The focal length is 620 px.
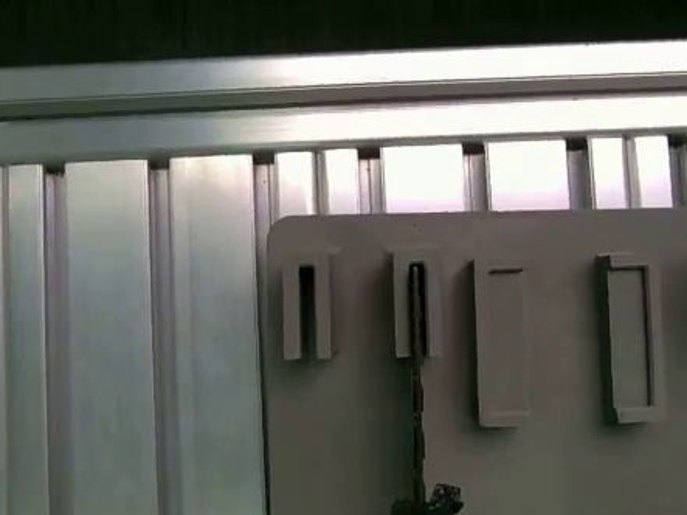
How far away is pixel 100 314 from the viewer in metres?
0.230

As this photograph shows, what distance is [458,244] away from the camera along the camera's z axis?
222 millimetres

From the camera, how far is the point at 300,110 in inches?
9.19

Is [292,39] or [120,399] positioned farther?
[292,39]

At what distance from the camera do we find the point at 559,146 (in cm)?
22.9

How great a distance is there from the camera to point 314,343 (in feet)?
0.686

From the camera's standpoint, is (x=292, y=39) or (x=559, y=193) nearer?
(x=559, y=193)

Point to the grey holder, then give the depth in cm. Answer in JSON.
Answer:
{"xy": [560, 497], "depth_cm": 21.7}

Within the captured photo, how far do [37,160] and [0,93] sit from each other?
0.093ft

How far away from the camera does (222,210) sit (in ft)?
0.759

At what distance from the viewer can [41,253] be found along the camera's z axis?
0.233 m

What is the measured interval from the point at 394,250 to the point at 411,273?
2.4 centimetres

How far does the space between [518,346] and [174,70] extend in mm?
162

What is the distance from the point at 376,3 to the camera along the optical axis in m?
1.042

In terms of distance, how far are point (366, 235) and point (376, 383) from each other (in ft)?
0.176

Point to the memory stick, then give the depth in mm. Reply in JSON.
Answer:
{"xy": [419, 371], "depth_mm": 201}

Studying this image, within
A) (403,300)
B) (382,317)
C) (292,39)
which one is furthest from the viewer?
(292,39)

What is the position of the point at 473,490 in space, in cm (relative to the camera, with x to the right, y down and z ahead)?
(4.7, 8.4, 21.9)

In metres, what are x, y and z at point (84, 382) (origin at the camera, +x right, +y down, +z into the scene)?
(-0.095, 0.046, 0.229)
